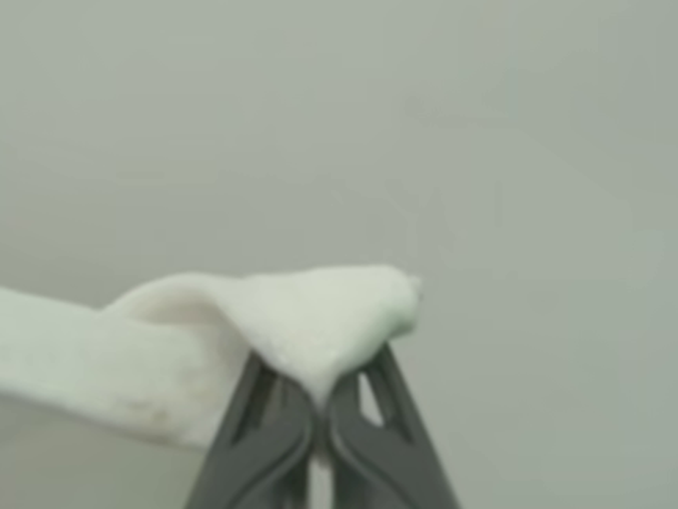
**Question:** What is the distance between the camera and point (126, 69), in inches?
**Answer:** Estimated at 20.0 in.

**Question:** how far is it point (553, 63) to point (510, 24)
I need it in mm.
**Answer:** About 36 mm, straight-line.

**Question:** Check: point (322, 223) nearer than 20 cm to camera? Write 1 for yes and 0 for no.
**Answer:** 0

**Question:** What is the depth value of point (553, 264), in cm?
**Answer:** About 51.9 cm from the camera.

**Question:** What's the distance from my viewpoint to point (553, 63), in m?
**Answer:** 0.490 m, roughly.

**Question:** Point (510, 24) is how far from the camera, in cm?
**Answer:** Roughly 48.6 cm.

